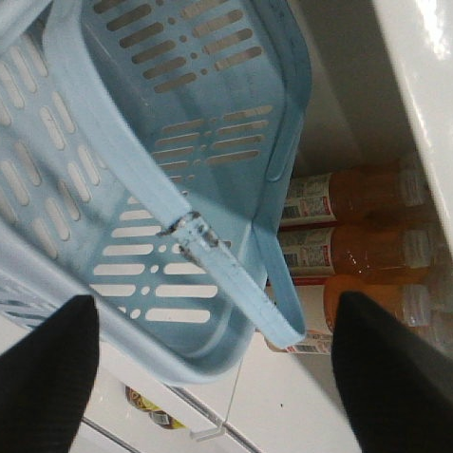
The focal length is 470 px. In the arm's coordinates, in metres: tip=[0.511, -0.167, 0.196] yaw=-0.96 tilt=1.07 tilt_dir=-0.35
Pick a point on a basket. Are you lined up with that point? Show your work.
Basket: pixel (85, 168)
Where the gripper would land if lowered straight down: (7, 311)
Gap right in the picture ≈ 0.167 m
Gap up in the picture ≈ 0.106 m
Picture right, in the arm's axes = (cos(yaw), sin(yaw)) = (cos(-0.96), sin(-0.96)) = (0.574, -0.819)
Picture up, in the arm's axes = (-sin(yaw), cos(yaw)) = (0.819, 0.574)
Move = gap right × picture right + gap up × picture up = 0.167 × (0.574, -0.819) + 0.106 × (0.819, 0.574) = (0.183, -0.076) m
New position = tip + move = (0.511, -0.167) + (0.183, -0.076) = (0.694, -0.243) m
Distance to move = √(0.183² + (-0.076)²) = 0.198 m
Lined up (within 0.02 m)? 0.198 ≥ 0.02, so no
